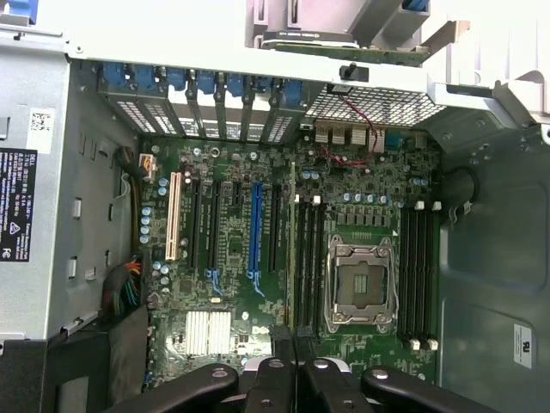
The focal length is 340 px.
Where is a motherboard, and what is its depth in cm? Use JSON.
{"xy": [266, 201], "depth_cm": 35.5}
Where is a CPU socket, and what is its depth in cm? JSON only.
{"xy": [359, 281], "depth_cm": 36.0}
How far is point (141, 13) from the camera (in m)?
0.367
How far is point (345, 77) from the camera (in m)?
0.215
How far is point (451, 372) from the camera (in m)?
0.345
